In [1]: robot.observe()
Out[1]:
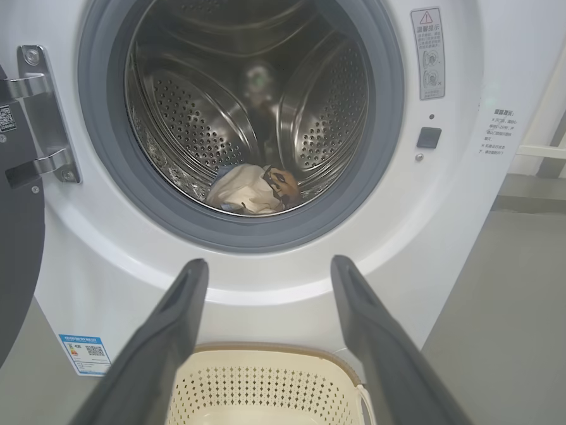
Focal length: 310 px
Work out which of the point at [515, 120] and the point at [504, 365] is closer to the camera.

The point at [515, 120] is closest.

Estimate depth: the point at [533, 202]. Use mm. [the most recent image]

Its depth is about 1159 mm.

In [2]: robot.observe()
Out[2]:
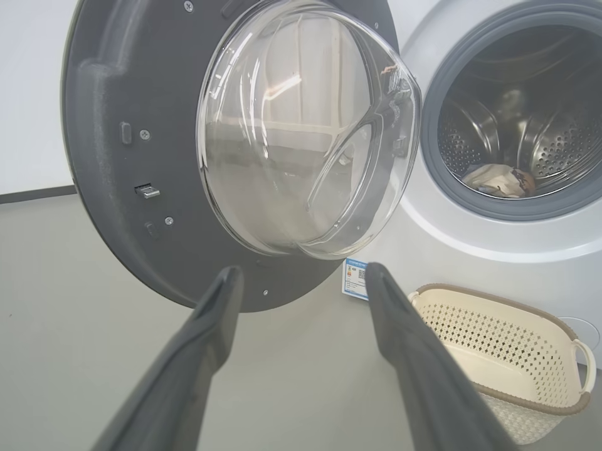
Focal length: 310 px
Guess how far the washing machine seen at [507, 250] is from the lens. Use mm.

Around 532 mm.

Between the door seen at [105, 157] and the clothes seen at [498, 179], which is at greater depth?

I'd go with the clothes.

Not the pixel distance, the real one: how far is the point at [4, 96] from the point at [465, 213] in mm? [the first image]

I get 456 mm.

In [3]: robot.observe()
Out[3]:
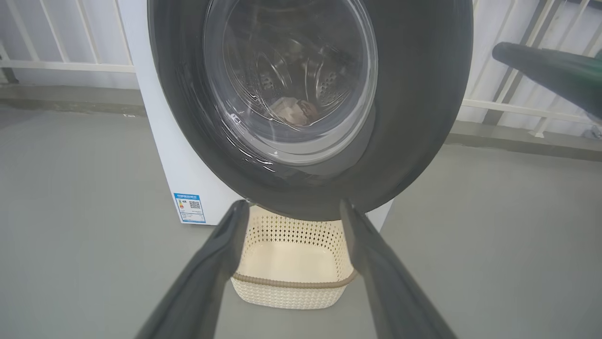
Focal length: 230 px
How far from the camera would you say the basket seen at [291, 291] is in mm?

About 405 mm from the camera.

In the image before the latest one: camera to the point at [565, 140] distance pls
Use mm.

Approximately 646 mm.

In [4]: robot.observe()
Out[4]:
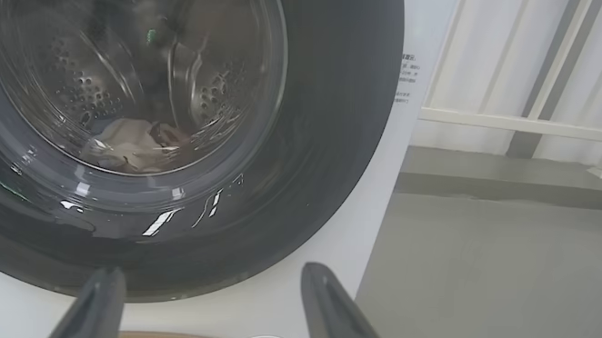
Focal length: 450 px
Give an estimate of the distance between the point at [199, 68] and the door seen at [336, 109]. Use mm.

Roughly 134 mm.

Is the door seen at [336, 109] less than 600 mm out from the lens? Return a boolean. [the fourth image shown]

True

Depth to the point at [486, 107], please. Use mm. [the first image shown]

Looks like 285 mm.

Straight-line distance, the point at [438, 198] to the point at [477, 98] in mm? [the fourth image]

About 356 mm.

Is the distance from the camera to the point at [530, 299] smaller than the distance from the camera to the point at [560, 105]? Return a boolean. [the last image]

True

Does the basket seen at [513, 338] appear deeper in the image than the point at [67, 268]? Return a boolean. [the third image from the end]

False

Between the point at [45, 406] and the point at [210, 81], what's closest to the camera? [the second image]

Closer: the point at [210, 81]

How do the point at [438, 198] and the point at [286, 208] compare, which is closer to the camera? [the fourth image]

The point at [286, 208].

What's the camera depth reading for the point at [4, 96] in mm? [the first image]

It's about 235 mm away.

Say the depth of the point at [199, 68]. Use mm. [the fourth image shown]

That's 412 mm.

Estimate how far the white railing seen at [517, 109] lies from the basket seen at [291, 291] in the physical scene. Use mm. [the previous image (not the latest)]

It's about 1661 mm.

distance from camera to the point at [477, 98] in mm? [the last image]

It's about 1495 mm away.

